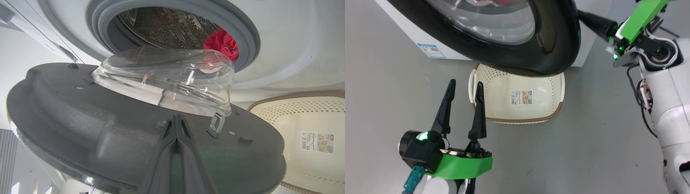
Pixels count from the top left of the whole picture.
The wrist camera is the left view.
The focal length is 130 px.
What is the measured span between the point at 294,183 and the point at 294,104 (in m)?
0.209

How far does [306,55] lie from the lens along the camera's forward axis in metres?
0.207

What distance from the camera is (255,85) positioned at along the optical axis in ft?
1.261

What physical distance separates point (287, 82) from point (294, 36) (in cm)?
19.0

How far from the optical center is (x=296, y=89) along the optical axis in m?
0.337

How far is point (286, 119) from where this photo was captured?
15.95 inches

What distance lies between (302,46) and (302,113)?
1.056 ft

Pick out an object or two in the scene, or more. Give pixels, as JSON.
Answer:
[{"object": "drum", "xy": [167, 27]}]

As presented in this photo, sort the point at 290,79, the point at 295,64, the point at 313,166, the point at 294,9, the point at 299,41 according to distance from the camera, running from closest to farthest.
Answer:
the point at 294,9 < the point at 299,41 < the point at 295,64 < the point at 290,79 < the point at 313,166

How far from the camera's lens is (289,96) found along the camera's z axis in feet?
1.183

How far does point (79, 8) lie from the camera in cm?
20.8

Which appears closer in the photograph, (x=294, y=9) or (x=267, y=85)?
(x=294, y=9)

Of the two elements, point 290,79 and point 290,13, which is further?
point 290,79

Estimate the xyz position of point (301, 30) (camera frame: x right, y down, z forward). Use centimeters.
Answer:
(16.5, -8.4, 15.9)

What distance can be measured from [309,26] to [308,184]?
0.374 metres

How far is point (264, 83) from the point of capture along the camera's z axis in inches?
14.20

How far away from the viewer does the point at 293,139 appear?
411 millimetres

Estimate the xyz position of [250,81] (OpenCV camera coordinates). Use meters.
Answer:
(0.223, -0.041, 0.373)
